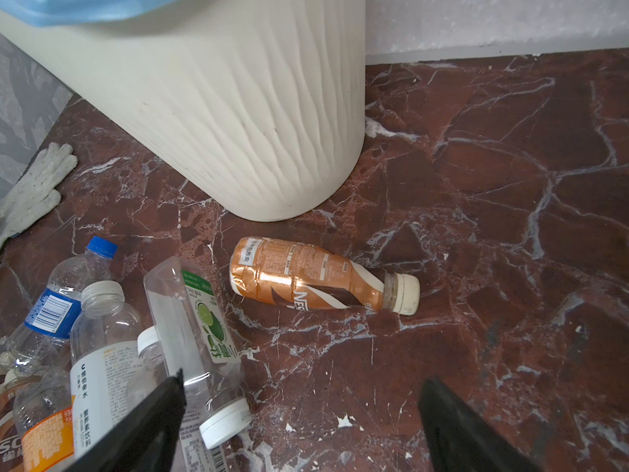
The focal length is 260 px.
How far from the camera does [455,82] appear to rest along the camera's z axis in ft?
1.063

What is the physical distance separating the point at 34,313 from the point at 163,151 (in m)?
0.256

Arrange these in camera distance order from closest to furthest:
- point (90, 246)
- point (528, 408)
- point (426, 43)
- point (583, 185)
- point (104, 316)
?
point (528, 408) → point (583, 185) → point (104, 316) → point (90, 246) → point (426, 43)

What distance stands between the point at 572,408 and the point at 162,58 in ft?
1.092

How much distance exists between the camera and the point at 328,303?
0.746 ft

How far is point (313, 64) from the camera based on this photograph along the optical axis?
156 millimetres

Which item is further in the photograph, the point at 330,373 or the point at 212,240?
the point at 212,240

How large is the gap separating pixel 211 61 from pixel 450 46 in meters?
0.355

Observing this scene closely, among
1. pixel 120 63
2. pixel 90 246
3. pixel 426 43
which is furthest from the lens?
pixel 426 43

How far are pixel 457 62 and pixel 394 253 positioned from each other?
242 millimetres

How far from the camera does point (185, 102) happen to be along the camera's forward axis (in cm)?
15.1

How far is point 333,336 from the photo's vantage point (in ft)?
0.834

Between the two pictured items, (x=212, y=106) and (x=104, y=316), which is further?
(x=104, y=316)

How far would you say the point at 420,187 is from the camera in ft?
0.943

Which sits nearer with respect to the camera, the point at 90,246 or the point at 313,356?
the point at 313,356

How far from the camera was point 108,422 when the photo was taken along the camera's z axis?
20.8 centimetres

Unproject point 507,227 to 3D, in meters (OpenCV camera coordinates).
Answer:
(0.175, -0.007, 0.254)

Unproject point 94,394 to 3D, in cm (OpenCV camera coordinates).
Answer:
(-19.1, 12.8, 21.7)

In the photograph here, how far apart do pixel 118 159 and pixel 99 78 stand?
36.6 centimetres

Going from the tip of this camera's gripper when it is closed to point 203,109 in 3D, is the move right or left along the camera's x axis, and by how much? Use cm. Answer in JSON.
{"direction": "left", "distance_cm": 6.0}

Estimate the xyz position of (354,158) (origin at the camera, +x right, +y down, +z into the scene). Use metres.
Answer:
(0.043, -0.080, 0.297)

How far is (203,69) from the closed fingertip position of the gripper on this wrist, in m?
0.145

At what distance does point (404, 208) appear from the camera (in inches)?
11.15

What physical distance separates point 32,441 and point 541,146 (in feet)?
1.774

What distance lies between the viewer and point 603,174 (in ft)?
0.828

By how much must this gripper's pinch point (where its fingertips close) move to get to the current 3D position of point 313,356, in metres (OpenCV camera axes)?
(0.005, 0.056, 0.158)

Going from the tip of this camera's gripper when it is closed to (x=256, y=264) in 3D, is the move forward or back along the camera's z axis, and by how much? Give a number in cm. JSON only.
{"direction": "forward", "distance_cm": 13.7}
